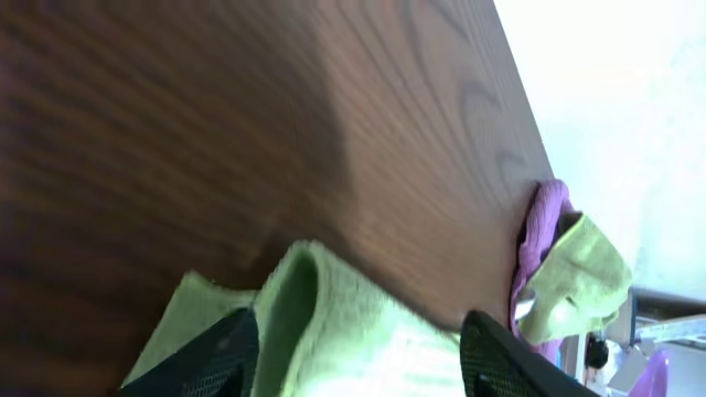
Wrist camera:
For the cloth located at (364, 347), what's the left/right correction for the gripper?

Right 0.4 cm

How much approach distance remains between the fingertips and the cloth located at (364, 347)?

Approx. 2.2 cm

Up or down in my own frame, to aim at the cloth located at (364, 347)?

Down

